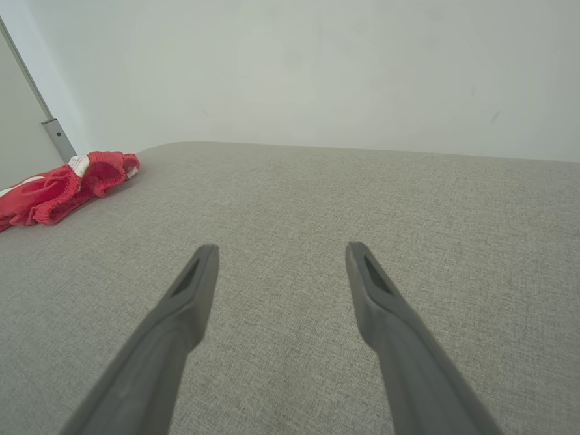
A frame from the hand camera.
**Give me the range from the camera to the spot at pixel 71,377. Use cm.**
~19.3 centimetres

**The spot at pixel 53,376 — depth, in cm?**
~19.7 centimetres

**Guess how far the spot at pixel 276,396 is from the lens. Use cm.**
~15.5 centimetres

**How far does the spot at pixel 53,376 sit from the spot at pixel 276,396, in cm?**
~15.4 centimetres

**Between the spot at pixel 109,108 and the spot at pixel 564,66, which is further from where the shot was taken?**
The spot at pixel 109,108

